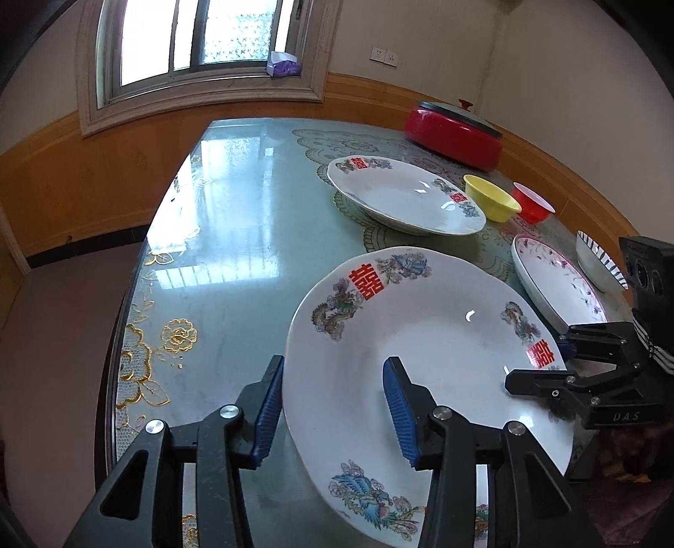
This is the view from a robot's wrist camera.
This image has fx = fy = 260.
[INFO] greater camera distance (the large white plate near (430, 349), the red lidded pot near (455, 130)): The red lidded pot.
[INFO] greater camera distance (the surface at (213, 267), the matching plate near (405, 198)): The matching plate near (405, 198).
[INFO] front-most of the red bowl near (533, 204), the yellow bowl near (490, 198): The yellow bowl.
